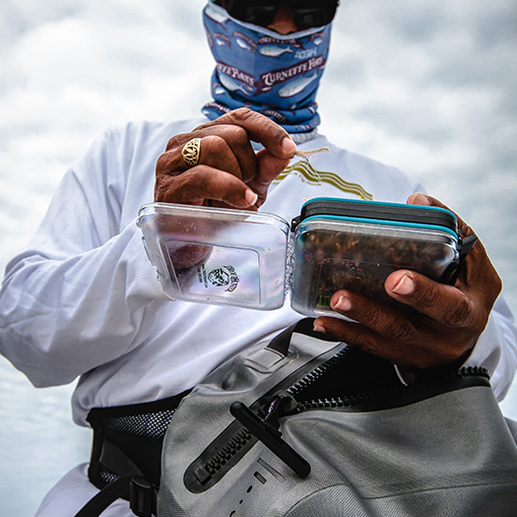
Before I go further, how long is the fly box at (296,250) in cm?
Answer:
It's about 22.9 cm long.
Please tell me the depth of the sunglasses as seen from the camera. (Unit: cm)
Answer:
Depth: 86.7 cm.
What's the z-distance of the fly box at (296,250) from the camera in cm?
Answer:
About 47.9 cm.
In the actual world, the sunglasses at (272,1) is how far from the fly box at (296,250) in cm?
Answer:
Estimated: 49.9 cm.
